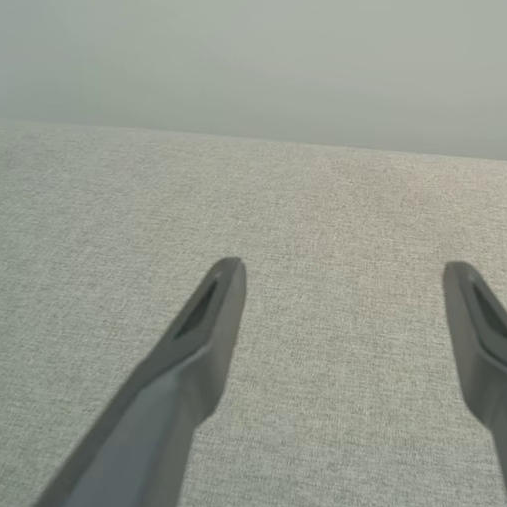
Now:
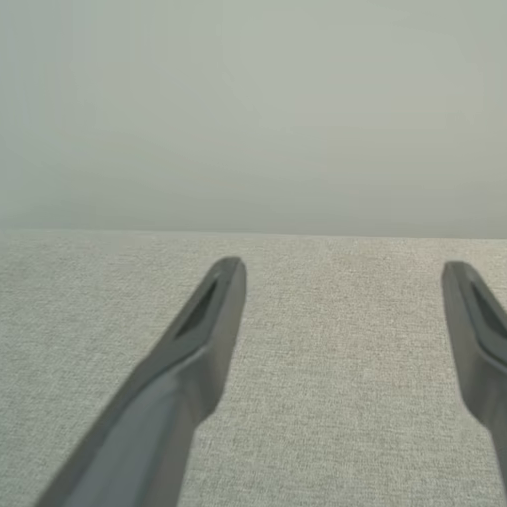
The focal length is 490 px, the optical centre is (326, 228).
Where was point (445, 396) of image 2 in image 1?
[439, 307]
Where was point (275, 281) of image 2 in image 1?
[272, 186]
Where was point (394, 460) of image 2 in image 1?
[386, 363]
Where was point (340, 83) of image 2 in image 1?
out of view
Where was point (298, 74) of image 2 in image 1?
out of view
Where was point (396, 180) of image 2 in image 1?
[400, 93]
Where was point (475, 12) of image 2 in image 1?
out of view
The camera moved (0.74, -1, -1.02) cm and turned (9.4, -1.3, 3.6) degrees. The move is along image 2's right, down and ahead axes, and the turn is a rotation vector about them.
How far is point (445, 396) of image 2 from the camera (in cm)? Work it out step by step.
In image 1: (439, 307)
Lens distortion: small
Without the rotation = (439, 307) rotated by (-9.4, 1.3, -3.6) degrees = (463, 385)
Disparity in x = 463 − 445 = 18 px
Pixels from centre = 463 − 326 = 137 px
Depth = (focal length × move right − pixels from centre × move ahead) / disparity = (490 × 0.74 − 137 × (-1.02)) / 18 = (362.6 − (-139.74)) / 18 = 502.34 / 18 = 27.9 cm
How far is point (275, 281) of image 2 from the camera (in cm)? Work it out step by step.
In image 1: (272, 186)
Lens distortion: small
Without the rotation = (272, 186) rotated by (-9.4, 1.3, -3.6) degrees = (283, 270)
Disparity in y = 270 − 281 = -11 px
Pixels from centre = 270 − 228 = 42 px
Depth = (focal length × move down − pixels from centre × move ahead) / disparity = (490 × (-1) − 42 × (-1.02)) / (-11) = (-490 − (-42.84)) / (-11) = -447.16 / (-11) = 40.7 cm
